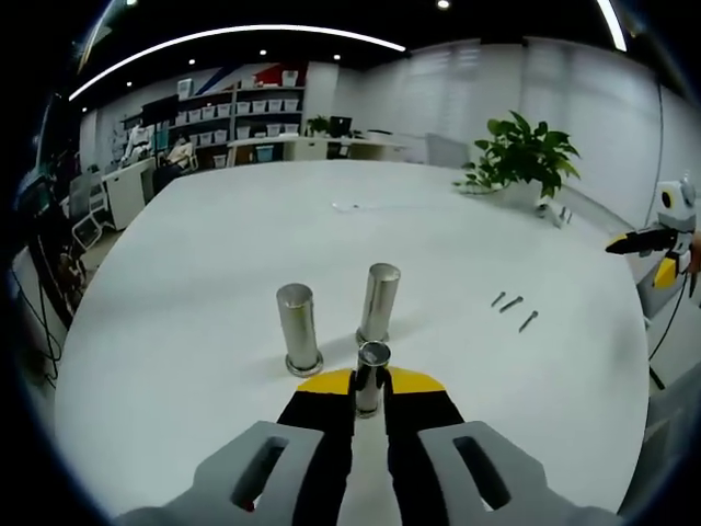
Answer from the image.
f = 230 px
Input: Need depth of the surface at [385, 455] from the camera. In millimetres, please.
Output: Somewhere near 102 millimetres.
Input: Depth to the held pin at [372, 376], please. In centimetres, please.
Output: 10.2 centimetres.
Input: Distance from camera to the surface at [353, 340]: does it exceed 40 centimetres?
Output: No
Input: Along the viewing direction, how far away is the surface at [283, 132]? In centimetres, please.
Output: Roughly 409.1 centimetres from the viewpoint.
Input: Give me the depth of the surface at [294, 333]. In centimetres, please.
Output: 12.5 centimetres, roughly.
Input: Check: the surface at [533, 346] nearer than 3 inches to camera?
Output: No
